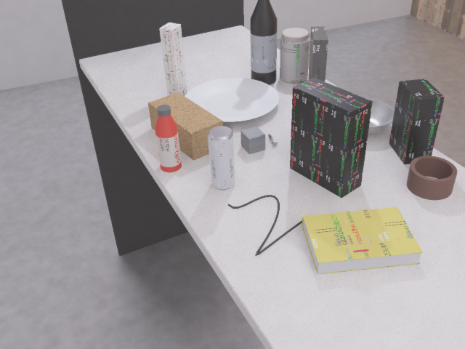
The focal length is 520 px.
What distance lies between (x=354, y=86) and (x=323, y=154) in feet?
8.500

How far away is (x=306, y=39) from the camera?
1.475 metres

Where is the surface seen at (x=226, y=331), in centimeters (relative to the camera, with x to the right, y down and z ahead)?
(-2.3, 58.4, 192.4)

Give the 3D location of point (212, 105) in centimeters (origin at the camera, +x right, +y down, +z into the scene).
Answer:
(-5.5, -19.2, 143.6)

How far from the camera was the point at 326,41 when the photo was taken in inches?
53.10

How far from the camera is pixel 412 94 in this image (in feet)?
3.618

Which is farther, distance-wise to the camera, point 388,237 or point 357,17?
point 357,17

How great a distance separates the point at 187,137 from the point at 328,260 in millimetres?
470

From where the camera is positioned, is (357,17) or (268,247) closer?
(268,247)

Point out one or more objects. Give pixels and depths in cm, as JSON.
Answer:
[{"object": "plate", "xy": [235, 98], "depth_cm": 146.4}, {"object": "box", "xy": [329, 135], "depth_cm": 103.8}]

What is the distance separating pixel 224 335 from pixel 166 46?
1.085 metres

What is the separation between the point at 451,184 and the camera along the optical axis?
1.059m

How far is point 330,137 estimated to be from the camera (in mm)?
1039

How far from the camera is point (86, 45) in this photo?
1730mm

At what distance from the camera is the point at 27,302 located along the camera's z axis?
207.1 cm

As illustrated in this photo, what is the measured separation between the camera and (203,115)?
1.245m

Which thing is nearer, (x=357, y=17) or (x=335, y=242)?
(x=335, y=242)

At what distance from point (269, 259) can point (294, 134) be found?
0.305 m
